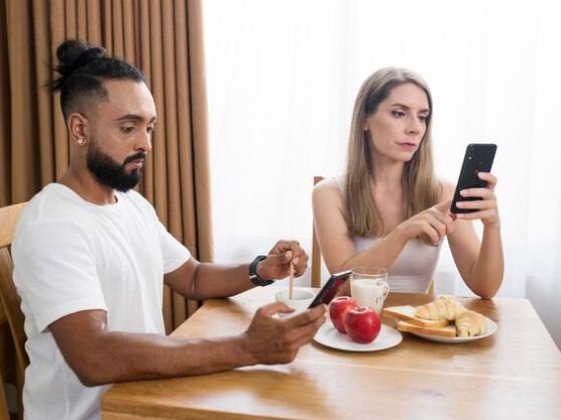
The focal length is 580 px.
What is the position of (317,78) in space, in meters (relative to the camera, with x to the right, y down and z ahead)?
(0.15, -0.54, 2.37)

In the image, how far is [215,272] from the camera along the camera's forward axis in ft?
5.24

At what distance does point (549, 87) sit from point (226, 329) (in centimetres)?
162

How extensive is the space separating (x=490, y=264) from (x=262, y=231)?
109 centimetres

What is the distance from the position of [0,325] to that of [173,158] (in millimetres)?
905

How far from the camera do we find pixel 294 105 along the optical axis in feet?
7.81

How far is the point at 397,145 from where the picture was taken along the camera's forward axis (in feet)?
6.16

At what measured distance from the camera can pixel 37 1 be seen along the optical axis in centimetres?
236

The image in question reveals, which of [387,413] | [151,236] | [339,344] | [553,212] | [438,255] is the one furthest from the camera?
[553,212]

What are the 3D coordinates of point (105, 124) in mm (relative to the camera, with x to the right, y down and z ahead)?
(-404, -198, 1343)

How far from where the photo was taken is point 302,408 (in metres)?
0.93

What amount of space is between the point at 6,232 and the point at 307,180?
1.24 m

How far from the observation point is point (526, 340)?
49.2 inches

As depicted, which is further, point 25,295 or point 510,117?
point 510,117

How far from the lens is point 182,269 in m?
1.65

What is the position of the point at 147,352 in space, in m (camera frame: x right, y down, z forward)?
(-0.24, 0.26, 1.05)

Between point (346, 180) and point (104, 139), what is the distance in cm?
88

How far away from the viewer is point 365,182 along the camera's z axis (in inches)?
76.5

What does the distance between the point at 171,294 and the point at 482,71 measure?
1.54 meters

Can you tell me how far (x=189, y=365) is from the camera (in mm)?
1049

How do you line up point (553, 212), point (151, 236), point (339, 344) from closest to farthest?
point (339, 344) < point (151, 236) < point (553, 212)

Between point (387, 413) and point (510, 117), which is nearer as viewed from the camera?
point (387, 413)
